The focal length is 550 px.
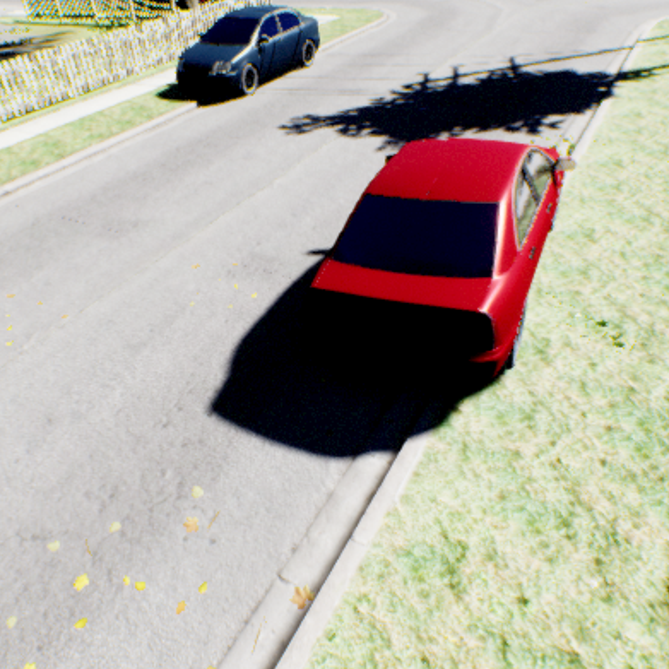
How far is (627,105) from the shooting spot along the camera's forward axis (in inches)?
464

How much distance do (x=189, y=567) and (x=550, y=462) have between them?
2.99 m

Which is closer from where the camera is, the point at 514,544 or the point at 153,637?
the point at 153,637

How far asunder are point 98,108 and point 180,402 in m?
11.4

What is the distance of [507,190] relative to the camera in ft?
16.9

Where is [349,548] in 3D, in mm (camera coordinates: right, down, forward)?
(101, 1572, 4003)

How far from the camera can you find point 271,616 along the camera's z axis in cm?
373

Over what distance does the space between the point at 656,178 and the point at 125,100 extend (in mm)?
12274

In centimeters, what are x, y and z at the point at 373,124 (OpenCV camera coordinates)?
(80, -449, 1191)

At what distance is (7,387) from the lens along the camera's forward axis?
18.4 ft

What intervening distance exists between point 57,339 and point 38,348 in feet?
0.74

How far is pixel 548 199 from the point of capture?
6196 mm

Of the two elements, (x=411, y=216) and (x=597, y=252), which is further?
(x=597, y=252)

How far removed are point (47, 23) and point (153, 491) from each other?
3082cm

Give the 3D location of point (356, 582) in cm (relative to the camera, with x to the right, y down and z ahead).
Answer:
(14, 173, 380)

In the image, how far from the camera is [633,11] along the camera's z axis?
66.0ft

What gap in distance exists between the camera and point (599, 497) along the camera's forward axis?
4340 mm

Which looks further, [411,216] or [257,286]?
[257,286]

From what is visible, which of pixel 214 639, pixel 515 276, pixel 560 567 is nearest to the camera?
pixel 214 639

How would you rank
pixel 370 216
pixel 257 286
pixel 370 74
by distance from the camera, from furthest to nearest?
1. pixel 370 74
2. pixel 257 286
3. pixel 370 216

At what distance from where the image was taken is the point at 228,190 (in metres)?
9.46

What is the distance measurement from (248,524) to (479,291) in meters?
2.64

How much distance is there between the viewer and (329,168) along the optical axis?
10.1 meters
